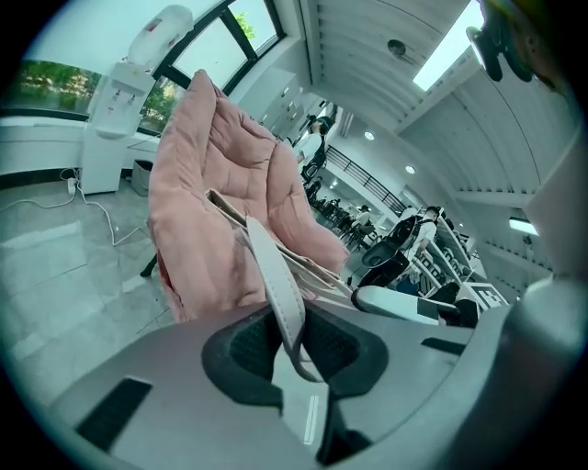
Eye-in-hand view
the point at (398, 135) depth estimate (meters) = 2.05
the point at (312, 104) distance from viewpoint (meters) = 2.82
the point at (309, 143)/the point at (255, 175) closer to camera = point at (255, 175)
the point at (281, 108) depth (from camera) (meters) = 1.52
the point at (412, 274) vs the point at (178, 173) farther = point at (412, 274)
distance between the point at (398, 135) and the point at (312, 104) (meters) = 2.23
